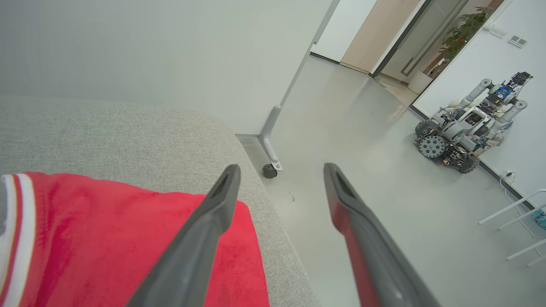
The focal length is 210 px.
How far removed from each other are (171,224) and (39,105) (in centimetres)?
26.6

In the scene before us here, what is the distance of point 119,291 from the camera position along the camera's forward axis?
0.13 metres

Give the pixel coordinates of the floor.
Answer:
(362, 128)

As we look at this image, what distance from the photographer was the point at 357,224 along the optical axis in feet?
0.24

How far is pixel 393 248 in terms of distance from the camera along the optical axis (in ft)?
0.21

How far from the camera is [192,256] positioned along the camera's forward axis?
2.47 inches

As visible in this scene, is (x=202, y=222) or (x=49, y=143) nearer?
(x=202, y=222)

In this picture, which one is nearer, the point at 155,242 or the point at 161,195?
the point at 155,242

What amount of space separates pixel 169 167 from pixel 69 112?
0.16 meters

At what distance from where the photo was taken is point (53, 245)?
131 mm

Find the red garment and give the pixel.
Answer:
(107,238)

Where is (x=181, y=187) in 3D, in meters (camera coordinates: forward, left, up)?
(0.264, 0.114, -0.045)

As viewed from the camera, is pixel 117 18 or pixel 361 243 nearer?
pixel 361 243

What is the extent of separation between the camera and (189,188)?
26.8 centimetres

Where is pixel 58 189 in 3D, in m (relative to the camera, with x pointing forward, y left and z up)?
(0.154, 0.163, -0.028)

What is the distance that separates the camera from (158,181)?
258 mm

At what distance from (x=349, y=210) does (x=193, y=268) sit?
56 millimetres

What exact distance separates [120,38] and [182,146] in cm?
37.8

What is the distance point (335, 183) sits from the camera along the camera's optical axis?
90mm
